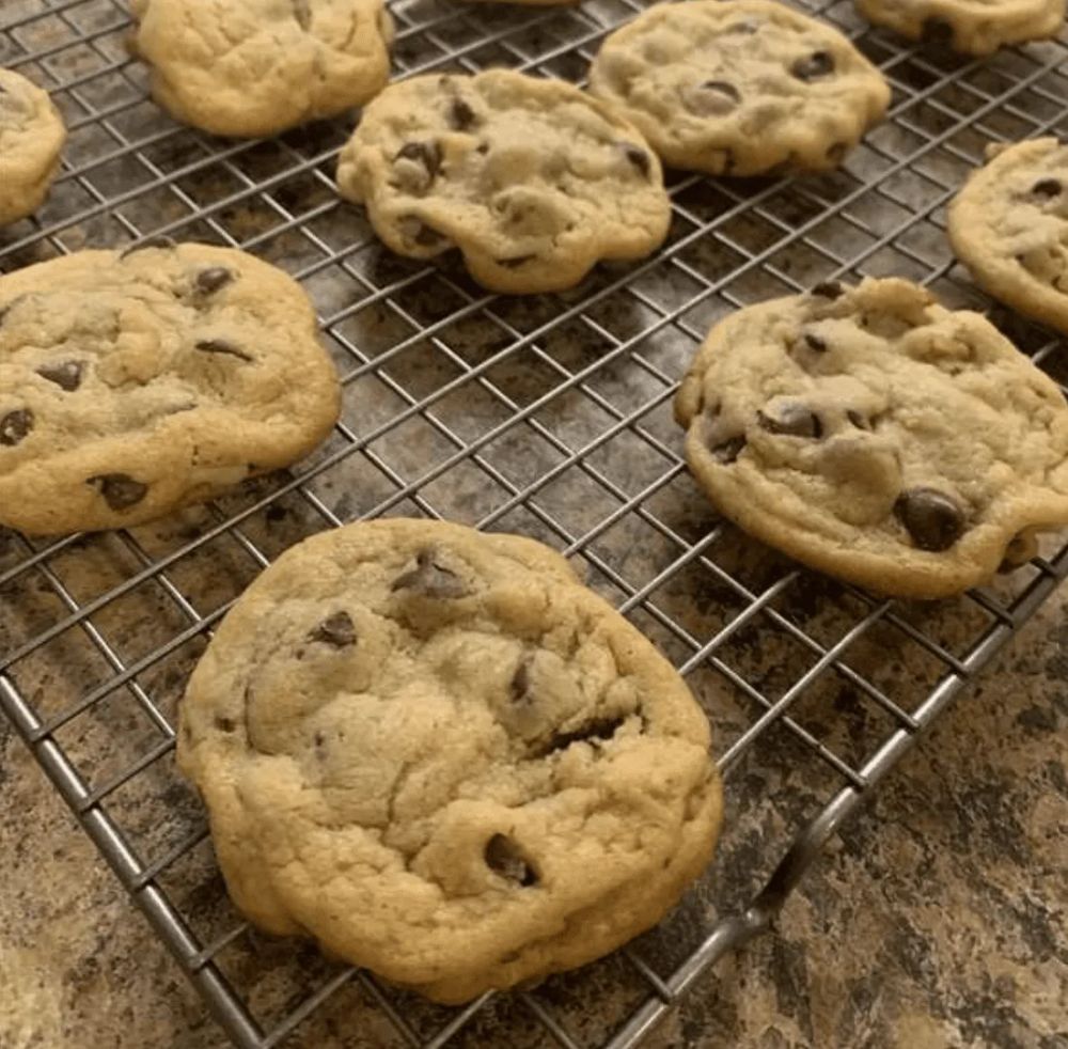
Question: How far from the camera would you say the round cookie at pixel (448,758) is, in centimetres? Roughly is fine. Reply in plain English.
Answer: I'd say 26 centimeters.

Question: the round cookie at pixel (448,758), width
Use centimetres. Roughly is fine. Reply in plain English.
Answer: roughly 8 centimeters

